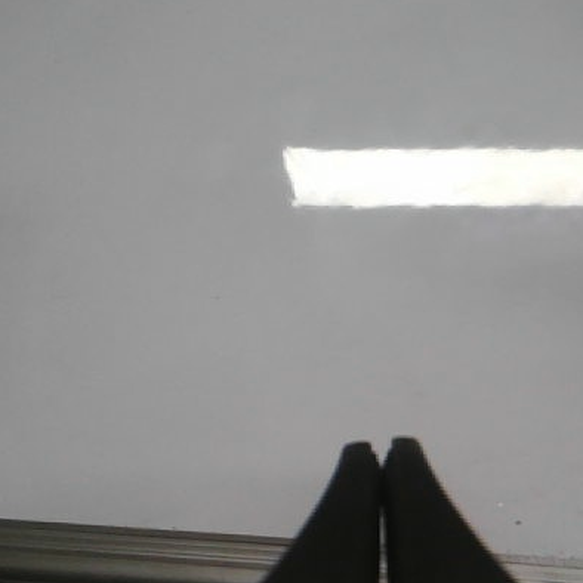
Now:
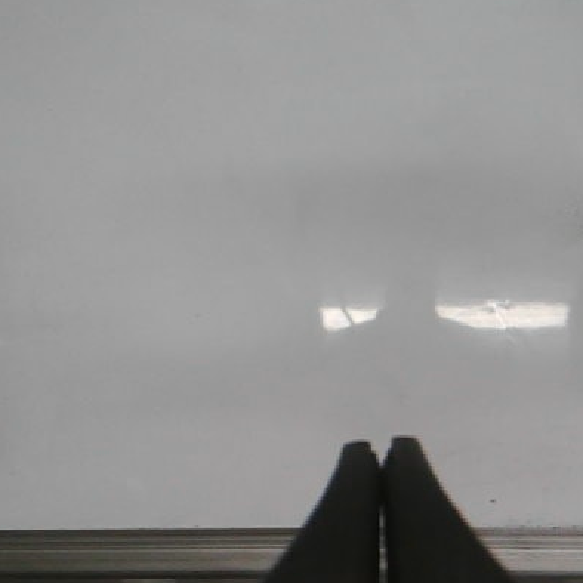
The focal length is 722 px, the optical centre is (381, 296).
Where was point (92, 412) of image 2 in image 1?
[86, 388]
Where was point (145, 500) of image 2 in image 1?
[122, 493]
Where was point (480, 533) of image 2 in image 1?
[502, 562]
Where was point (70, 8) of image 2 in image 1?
[153, 34]
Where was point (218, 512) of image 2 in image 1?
[201, 513]
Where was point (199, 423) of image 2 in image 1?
[198, 409]
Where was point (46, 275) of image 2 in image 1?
[74, 250]
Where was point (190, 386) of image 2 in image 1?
[196, 369]
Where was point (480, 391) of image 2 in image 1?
[506, 396]
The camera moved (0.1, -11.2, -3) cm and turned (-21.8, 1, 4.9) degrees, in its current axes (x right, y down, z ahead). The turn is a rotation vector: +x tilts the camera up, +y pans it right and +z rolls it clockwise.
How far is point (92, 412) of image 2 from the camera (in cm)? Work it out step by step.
In image 1: (86, 388)
Lens distortion: small
Without the rotation = (86, 388) rotated by (21.8, -1, -4.9) degrees = (63, 135)
Disparity in y = 135 - 412 = -277 px
Pixels from centre = 135 - 296 = -161 px
Depth = (focal length · move down - pixels from centre · move ahead) / disparity = (722 · (-11.2) - (-161) · (-3)) / (-277) = (-8086.4 - 483) / (-277) = -8569.4 / (-277) = 30.9 cm
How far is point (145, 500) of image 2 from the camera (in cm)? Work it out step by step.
In image 1: (122, 493)
Lens distortion: small
Without the rotation = (122, 493) rotated by (21.8, -1, -4.9) degrees = (122, 235)
Disparity in y = 235 - 500 = -265 px
Pixels from centre = 235 - 296 = -61 px
Depth = (focal length · move down - pixels from centre · move ahead) / disparity = (722 · (-11.2) - (-61) · (-3)) / (-265) = (-8086.4 - 183) / (-265) = -8269.4 / (-265) = 31.2 cm
